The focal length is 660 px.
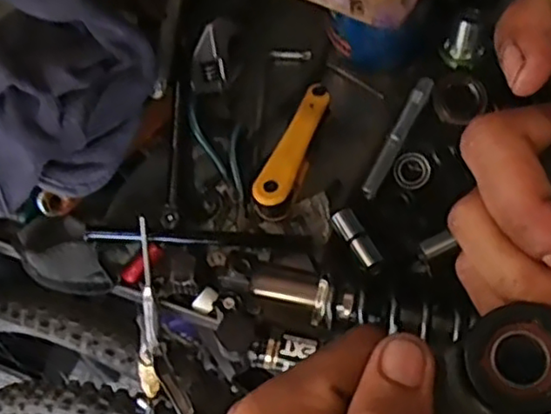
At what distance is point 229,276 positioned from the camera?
49.5 centimetres

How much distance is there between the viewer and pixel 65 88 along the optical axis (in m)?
0.505

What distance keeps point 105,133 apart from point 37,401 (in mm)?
401

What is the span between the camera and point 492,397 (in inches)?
7.74

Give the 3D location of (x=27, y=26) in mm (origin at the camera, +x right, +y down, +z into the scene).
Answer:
(-191, -139, 532)

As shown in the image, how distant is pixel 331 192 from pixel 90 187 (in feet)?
0.663

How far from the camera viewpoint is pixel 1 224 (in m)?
0.581

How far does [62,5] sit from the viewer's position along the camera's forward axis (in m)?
0.511

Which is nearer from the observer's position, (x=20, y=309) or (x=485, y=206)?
(x=485, y=206)

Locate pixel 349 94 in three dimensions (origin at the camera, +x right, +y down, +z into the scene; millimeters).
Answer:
(72, -109, 643)

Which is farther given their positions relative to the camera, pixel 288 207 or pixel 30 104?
pixel 288 207

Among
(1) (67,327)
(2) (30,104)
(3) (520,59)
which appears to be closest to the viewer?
(3) (520,59)

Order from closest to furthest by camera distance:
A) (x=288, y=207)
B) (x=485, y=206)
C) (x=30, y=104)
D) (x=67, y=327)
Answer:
(x=485, y=206)
(x=30, y=104)
(x=288, y=207)
(x=67, y=327)

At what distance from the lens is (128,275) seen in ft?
1.783

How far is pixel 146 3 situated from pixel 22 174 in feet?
0.650

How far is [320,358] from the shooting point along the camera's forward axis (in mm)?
224

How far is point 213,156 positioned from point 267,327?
6.46 inches

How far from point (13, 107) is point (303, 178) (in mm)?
236

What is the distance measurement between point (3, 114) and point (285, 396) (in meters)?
0.386

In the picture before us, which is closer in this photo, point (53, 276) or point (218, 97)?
point (53, 276)

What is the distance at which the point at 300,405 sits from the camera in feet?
0.698

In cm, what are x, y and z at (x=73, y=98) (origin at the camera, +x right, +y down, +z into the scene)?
(-15.2, -8.1, 51.3)

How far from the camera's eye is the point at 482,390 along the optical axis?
19.8cm
